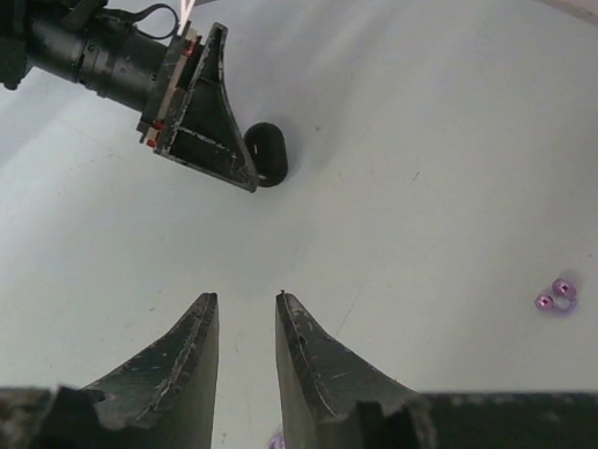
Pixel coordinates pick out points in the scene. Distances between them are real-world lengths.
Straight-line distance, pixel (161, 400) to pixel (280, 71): 0.497 metres.
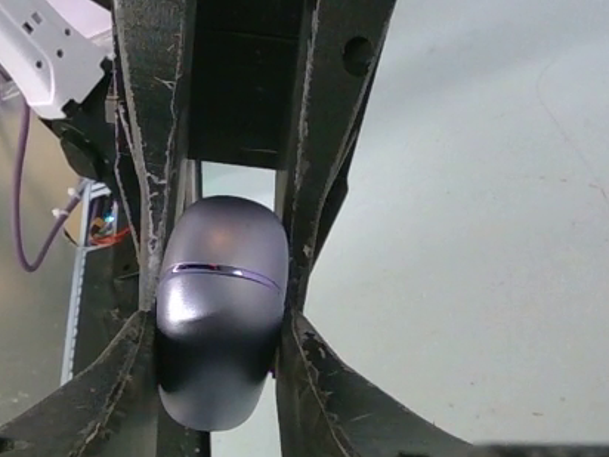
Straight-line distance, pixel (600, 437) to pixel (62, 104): 0.424 metres.
